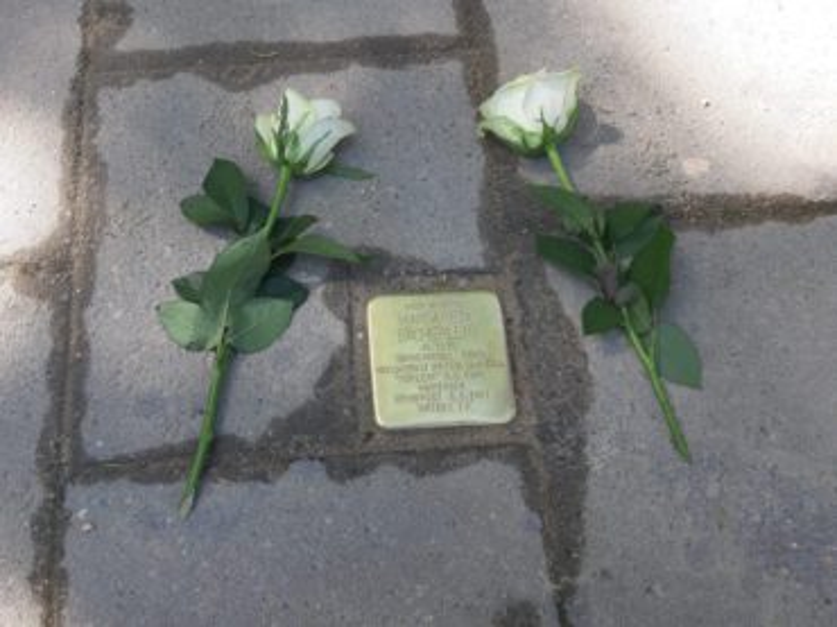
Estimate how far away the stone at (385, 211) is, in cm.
51.1
